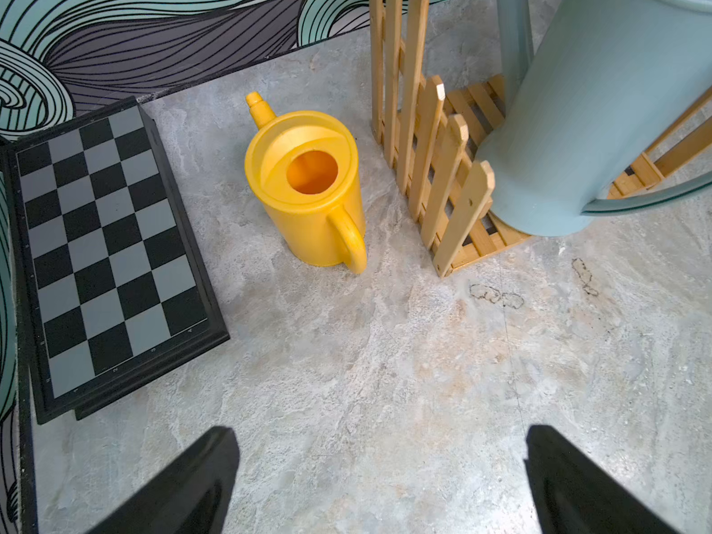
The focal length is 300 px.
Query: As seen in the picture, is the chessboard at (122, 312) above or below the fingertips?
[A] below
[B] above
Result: B
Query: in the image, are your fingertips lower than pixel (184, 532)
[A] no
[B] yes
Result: A
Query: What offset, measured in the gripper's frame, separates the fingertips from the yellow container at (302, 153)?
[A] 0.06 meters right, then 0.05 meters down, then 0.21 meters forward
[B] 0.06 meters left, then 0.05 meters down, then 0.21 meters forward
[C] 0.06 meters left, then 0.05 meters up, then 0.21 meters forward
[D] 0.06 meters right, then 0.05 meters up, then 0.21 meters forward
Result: C
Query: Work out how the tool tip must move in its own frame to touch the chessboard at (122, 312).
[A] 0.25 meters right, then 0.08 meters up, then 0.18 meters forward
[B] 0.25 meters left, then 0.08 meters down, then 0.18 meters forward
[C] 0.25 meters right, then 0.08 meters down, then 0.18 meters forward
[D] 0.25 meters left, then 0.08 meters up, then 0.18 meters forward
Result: B
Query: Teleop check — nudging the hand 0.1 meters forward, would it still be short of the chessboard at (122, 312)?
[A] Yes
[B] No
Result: A
